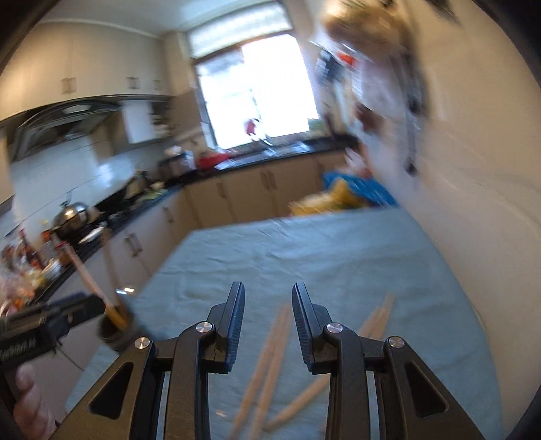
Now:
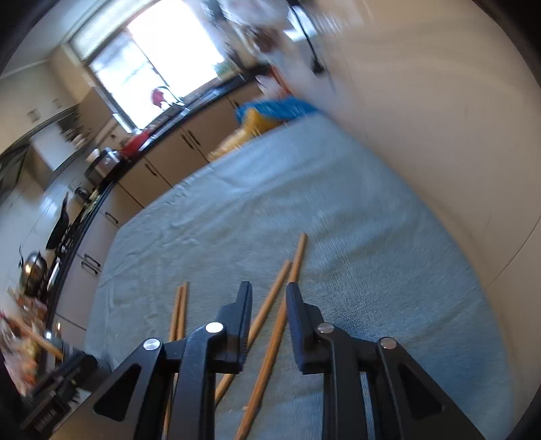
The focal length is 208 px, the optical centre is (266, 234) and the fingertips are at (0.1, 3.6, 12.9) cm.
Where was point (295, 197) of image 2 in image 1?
[385, 268]
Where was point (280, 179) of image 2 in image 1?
[375, 253]
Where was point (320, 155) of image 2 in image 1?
[404, 243]
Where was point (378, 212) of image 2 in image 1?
[437, 291]
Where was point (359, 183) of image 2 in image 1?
[428, 271]
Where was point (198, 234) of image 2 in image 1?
[302, 270]
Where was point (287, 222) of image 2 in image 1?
[379, 283]
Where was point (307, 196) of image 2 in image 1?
[393, 270]
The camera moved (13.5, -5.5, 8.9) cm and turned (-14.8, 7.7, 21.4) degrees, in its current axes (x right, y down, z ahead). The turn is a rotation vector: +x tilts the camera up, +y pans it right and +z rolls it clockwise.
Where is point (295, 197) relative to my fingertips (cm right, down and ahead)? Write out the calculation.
Same point in image 1: (385, 268)
Lens distortion: too large to triangulate
Depth ≈ 28.6 cm
Right of the camera = (x − centre x) × depth ÷ focal length = (295 − 266) × 28.6 ÷ 208 = 4.0 cm
Down from the camera = (y − centre y) × depth ÷ focal length = (197 − 234) × 28.6 ÷ 208 = -5.1 cm
Offset = (right, down, depth) − fingertips = (4.0, -5.1, 28.6) − (0.1, 3.6, 12.9) = (3.9, -8.7, 15.7) cm
Is that point where the fingertips would close? no
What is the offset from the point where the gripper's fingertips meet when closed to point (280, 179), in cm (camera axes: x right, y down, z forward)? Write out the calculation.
Same point in image 1: (375, 253)
Lens distortion: too large to triangulate
Depth ≈ 32.4 cm
Right of the camera = (x − centre x) × depth ÷ focal length = (280 − 266) × 32.4 ÷ 208 = 2.2 cm
Down from the camera = (y − centre y) × depth ÷ focal length = (179 − 234) × 32.4 ÷ 208 = -8.6 cm
Offset = (right, down, depth) − fingertips = (2.2, -8.6, 32.4) − (0.1, 3.6, 12.9) = (2.1, -12.2, 19.5) cm
Is that point where the fingertips would close? no
